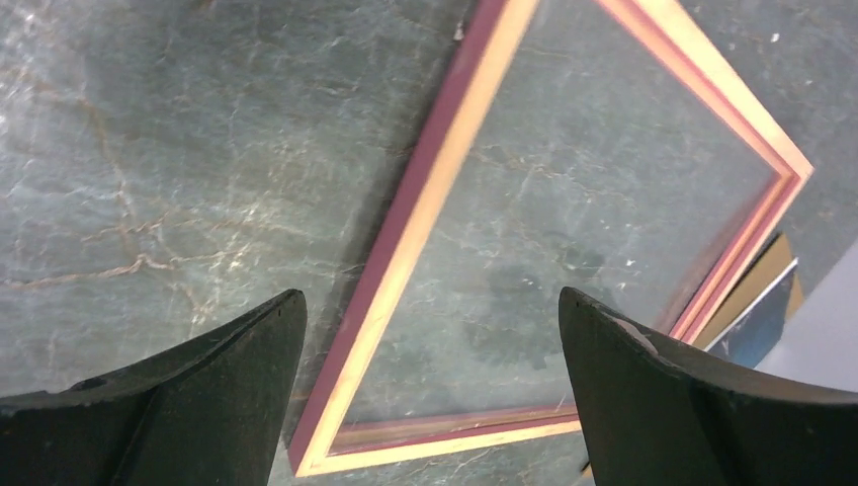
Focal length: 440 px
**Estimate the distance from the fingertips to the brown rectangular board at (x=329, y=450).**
184 mm.

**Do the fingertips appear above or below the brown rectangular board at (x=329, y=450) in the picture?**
Above.

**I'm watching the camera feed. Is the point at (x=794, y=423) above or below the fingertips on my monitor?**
Below.

